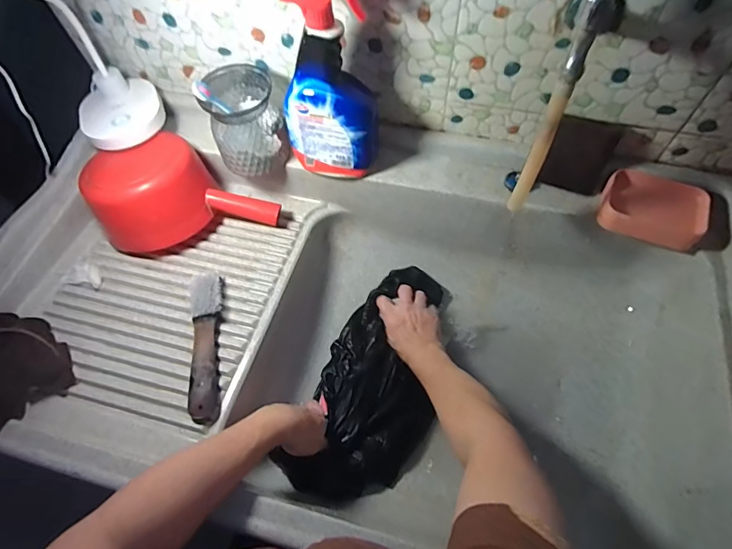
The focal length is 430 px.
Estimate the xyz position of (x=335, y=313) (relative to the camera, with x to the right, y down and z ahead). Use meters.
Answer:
(-0.053, 0.067, 0.732)

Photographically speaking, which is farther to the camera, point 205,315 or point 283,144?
point 283,144

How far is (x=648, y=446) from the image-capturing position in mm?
574

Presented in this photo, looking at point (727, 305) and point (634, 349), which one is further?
point (634, 349)

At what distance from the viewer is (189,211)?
2.101 feet

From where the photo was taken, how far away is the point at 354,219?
73.8cm

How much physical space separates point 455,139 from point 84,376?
61.3 centimetres

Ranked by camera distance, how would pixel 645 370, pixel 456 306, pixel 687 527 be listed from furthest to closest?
pixel 456 306 → pixel 645 370 → pixel 687 527

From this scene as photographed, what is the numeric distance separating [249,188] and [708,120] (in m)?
0.66

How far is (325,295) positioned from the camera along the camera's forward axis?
737 mm

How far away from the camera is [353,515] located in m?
0.57

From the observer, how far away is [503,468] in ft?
1.26

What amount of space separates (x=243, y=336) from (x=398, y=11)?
45.4cm

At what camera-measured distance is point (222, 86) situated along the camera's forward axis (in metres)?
0.62

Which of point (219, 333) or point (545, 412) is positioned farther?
point (545, 412)

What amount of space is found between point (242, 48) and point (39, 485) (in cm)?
72.5

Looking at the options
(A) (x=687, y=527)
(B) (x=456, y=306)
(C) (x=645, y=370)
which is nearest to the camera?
(A) (x=687, y=527)

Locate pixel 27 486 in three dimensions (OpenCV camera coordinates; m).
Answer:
(-0.506, 0.316, 0.641)

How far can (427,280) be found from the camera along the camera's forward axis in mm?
732

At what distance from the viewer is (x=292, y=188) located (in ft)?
2.29

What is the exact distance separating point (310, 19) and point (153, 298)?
0.43 meters

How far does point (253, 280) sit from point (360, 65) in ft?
1.11

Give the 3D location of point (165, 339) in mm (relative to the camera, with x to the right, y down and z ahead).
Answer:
(-272, 88, 583)
